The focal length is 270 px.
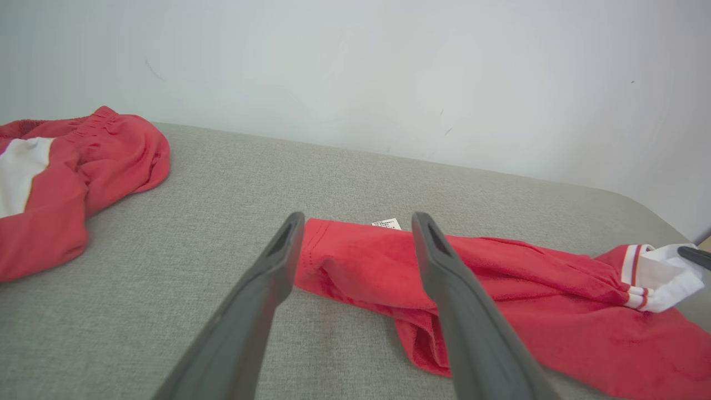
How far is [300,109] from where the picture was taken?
20.62 inches

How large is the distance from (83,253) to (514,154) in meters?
0.747

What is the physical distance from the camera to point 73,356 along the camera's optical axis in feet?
0.450

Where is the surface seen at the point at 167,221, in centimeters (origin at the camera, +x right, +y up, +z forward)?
(-15.1, -2.4, 21.7)

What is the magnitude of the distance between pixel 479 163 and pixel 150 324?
663 mm

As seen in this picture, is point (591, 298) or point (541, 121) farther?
point (541, 121)

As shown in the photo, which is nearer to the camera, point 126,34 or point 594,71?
point 126,34

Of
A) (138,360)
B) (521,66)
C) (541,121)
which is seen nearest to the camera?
(138,360)

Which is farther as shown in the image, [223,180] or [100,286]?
[223,180]

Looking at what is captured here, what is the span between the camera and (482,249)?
0.206m

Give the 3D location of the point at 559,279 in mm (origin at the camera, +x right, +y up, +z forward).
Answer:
(155, -66, 198)

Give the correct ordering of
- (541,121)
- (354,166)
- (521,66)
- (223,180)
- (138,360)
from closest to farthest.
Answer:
(138,360), (223,180), (354,166), (521,66), (541,121)

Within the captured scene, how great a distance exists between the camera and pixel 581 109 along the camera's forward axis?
1.939ft

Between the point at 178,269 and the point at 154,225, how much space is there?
5.1cm

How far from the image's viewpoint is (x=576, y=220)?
0.371m

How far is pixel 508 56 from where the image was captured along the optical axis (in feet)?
1.659

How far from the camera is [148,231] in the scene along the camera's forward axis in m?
0.206

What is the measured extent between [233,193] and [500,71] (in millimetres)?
534

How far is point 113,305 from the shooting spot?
161 mm

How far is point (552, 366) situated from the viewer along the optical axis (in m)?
0.176

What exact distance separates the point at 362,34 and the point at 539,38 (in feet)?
1.092

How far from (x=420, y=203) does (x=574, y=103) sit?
0.531 metres

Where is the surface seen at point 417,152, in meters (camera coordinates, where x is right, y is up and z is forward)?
(0.143, 0.087, 0.611)
